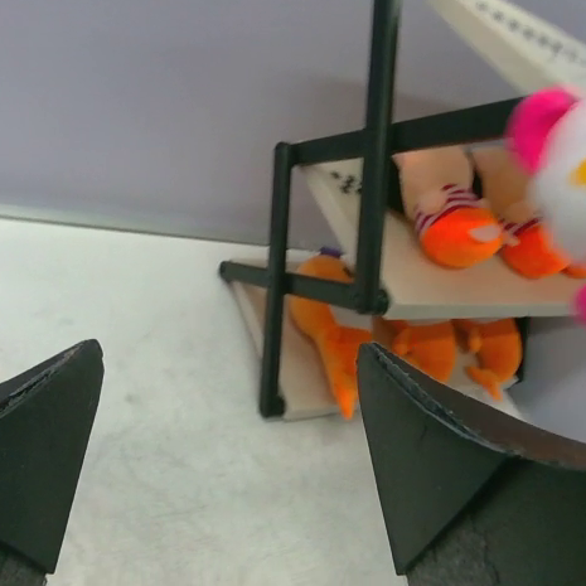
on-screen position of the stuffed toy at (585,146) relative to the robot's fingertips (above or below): above
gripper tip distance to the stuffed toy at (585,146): 19 cm
